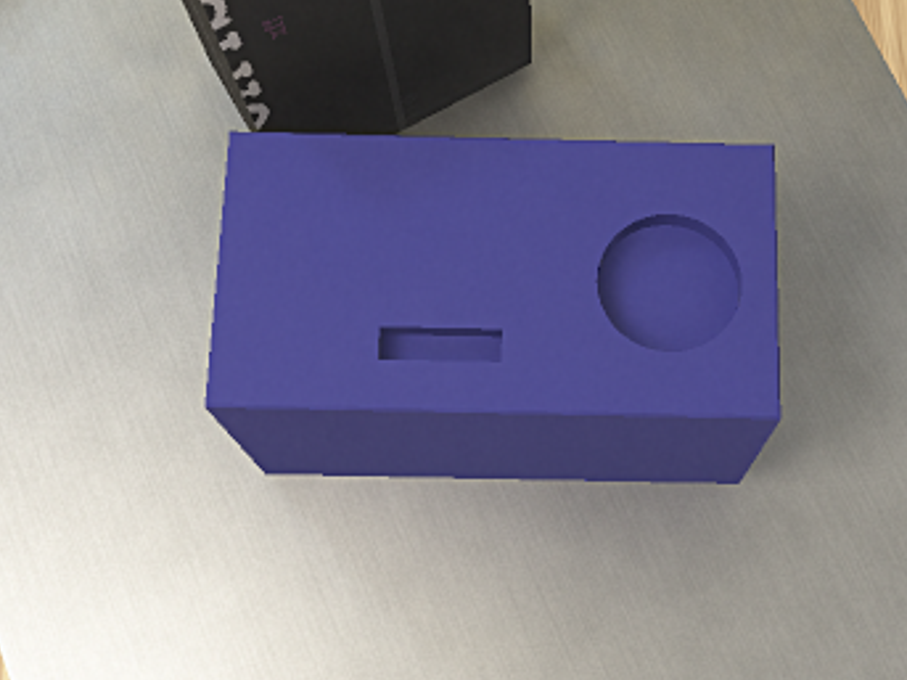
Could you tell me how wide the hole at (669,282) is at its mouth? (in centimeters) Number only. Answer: 2.5
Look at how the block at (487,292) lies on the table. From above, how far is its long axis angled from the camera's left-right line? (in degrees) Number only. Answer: 2
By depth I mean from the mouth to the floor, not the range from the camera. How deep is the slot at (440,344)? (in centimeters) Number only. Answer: 0.4
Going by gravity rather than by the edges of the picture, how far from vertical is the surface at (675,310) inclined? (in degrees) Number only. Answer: 90
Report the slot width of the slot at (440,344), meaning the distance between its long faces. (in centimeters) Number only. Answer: 0.6
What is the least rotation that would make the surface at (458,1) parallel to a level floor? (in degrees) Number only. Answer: 90
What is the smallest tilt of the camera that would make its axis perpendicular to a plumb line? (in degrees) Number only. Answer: 73
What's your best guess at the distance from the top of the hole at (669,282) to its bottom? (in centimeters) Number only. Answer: 0.5
